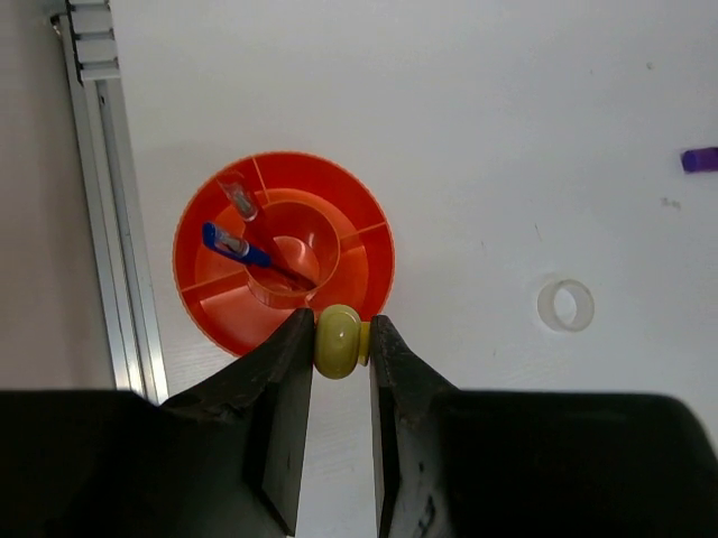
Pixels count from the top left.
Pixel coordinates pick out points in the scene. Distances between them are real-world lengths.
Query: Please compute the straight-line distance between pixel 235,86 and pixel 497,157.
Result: 10.5 inches
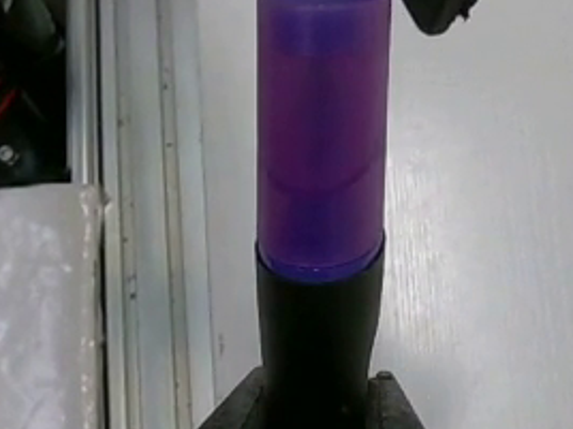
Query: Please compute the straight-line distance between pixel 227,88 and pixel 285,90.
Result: 18.3 inches
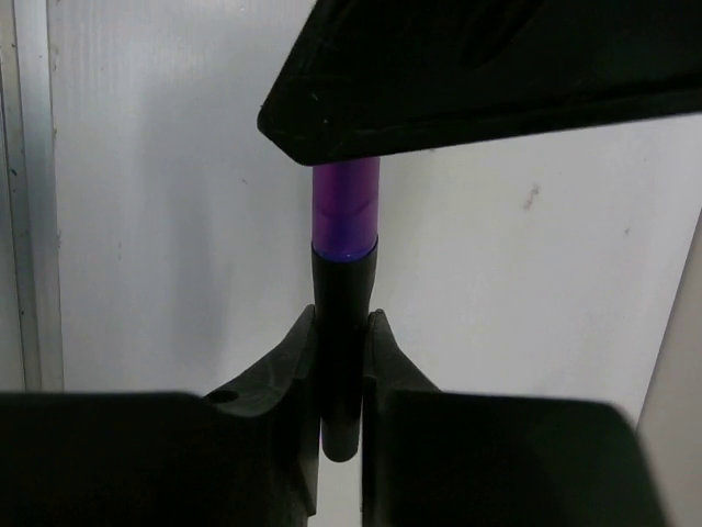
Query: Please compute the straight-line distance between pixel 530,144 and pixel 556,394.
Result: 12.1 inches
